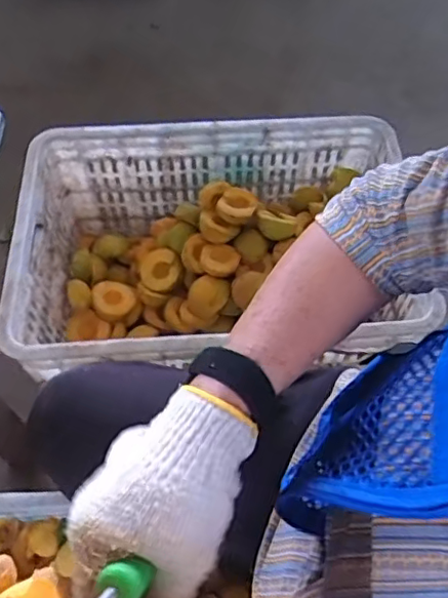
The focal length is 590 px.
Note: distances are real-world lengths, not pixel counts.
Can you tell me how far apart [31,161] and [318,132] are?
16.11 inches

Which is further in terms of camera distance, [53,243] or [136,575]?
[53,243]

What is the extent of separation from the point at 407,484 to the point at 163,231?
69.7cm

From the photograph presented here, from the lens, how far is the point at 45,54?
1310 millimetres

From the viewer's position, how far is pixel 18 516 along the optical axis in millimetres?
604

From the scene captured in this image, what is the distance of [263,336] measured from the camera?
0.353 metres

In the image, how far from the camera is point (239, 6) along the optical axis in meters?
1.353

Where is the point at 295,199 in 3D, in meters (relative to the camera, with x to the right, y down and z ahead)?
(0.118, -0.164, 0.956)

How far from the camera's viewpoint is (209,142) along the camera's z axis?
2.797 feet

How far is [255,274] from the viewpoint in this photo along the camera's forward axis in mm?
865

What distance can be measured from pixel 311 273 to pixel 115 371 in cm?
26.3

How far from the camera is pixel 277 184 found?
930 millimetres

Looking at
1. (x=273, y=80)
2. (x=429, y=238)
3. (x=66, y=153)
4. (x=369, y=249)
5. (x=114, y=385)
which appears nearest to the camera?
(x=429, y=238)

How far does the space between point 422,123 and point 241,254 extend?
0.710 meters

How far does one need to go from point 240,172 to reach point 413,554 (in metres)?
0.686

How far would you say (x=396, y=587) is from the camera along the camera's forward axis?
11.99 inches

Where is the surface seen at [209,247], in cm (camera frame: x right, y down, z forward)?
(-2.1, -7.7, 88.0)

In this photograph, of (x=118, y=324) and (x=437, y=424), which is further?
(x=118, y=324)

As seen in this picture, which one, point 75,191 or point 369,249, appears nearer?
point 369,249

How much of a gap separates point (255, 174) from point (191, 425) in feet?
2.095

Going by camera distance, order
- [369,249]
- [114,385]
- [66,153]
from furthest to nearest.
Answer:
[66,153], [114,385], [369,249]

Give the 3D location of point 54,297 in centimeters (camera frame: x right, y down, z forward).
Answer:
(-24.3, -0.3, 86.1)

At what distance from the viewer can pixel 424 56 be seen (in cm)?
134.8
